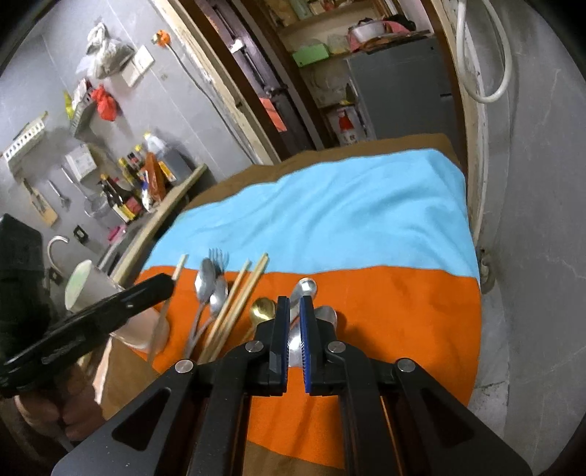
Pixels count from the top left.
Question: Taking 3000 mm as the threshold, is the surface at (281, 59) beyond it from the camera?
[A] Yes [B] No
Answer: [B] No

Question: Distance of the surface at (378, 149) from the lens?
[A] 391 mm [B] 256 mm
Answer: [B] 256 mm

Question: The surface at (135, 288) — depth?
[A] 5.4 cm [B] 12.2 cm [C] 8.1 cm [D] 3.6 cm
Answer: [B] 12.2 cm

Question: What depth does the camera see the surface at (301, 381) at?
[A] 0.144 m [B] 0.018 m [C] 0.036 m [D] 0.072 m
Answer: [A] 0.144 m

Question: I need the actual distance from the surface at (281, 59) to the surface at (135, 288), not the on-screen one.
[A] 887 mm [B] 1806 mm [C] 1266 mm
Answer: [B] 1806 mm

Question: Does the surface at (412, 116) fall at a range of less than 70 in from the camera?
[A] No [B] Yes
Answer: [B] Yes

